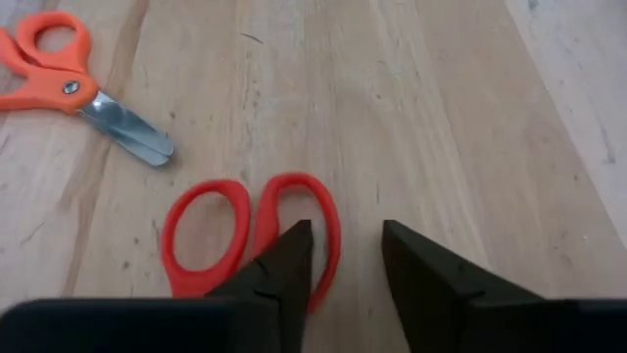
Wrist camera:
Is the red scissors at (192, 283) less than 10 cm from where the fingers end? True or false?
True.
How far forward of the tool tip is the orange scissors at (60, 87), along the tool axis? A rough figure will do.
3 cm.
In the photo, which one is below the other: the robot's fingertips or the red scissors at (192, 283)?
The red scissors at (192, 283).
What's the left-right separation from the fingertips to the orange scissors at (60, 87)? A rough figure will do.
11 cm left.
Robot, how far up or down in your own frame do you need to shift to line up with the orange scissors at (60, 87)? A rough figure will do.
5 cm up.
